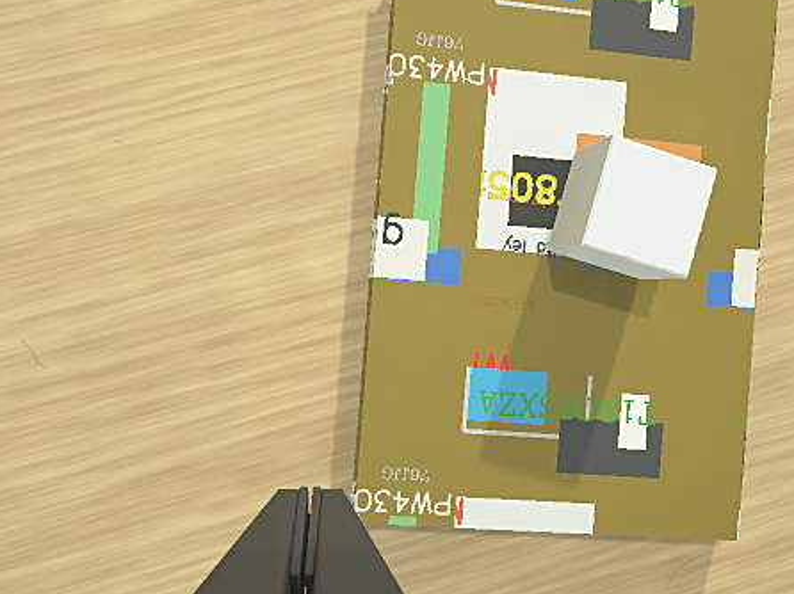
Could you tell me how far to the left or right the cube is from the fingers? 8.0 centimetres to the right
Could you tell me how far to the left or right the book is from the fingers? 5.5 centimetres to the right
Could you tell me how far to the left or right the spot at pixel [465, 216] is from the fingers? 3.9 centimetres to the right
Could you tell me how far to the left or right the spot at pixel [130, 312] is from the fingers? 6.0 centimetres to the left
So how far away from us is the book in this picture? Roughly 24.5 centimetres
